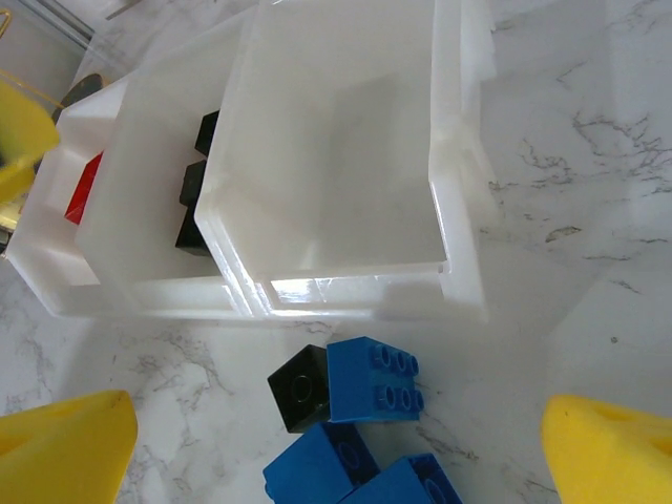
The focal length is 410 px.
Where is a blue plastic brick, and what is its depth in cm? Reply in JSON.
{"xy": [372, 385], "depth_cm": 16.2}
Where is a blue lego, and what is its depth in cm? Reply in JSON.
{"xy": [416, 480], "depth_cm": 15.5}
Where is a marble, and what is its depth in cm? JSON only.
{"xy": [578, 261], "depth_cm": 17.9}
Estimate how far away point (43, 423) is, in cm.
7.3
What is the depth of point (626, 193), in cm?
17.8
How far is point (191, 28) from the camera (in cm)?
47.5
